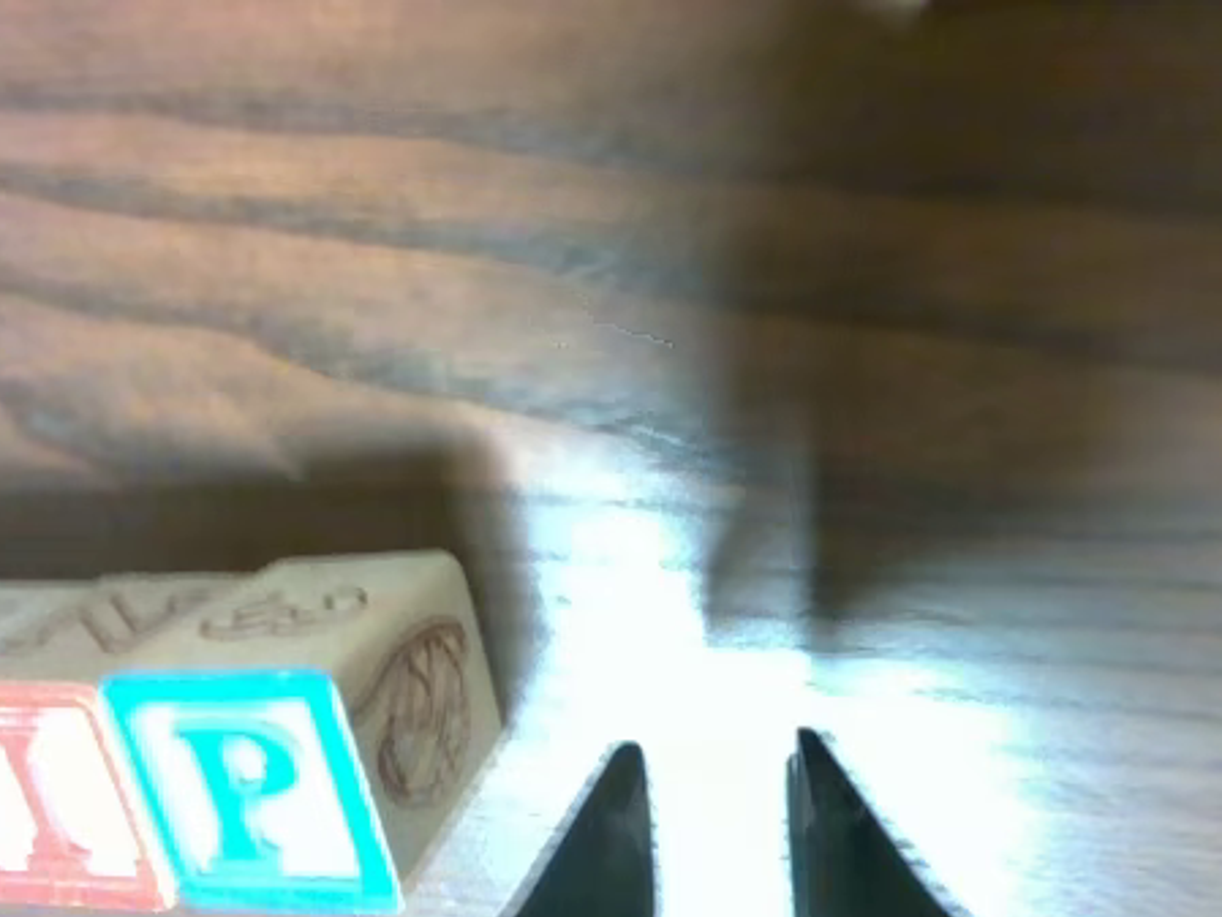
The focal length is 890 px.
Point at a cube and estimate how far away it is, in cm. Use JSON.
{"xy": [317, 736], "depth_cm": 9.2}
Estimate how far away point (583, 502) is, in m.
0.110
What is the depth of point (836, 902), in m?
0.061
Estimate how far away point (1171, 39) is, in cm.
8.2
